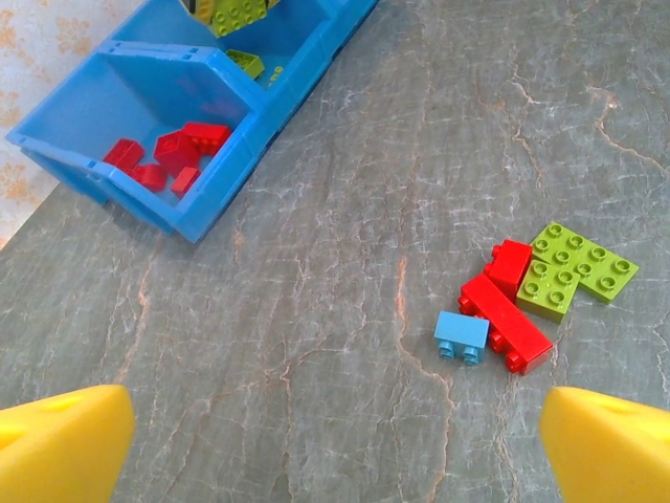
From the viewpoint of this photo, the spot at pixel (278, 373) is 325 mm away.
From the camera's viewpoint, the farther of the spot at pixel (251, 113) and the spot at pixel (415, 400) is the spot at pixel (251, 113).
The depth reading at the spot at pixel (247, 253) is 399 mm.
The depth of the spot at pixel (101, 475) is 83 mm.
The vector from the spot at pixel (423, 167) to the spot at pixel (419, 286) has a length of 123 mm.
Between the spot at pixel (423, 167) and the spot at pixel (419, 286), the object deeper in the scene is the spot at pixel (423, 167).
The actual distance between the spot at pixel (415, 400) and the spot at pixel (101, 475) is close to 233 mm.
